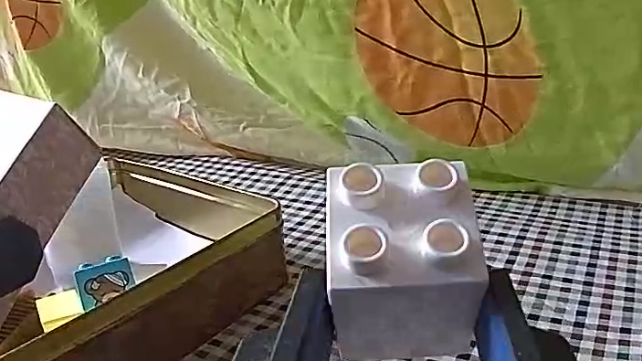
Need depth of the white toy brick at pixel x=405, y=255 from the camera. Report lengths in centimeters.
about 10.6 cm

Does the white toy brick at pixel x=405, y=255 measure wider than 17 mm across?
yes

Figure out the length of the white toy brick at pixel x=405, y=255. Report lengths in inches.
about 1.7 in

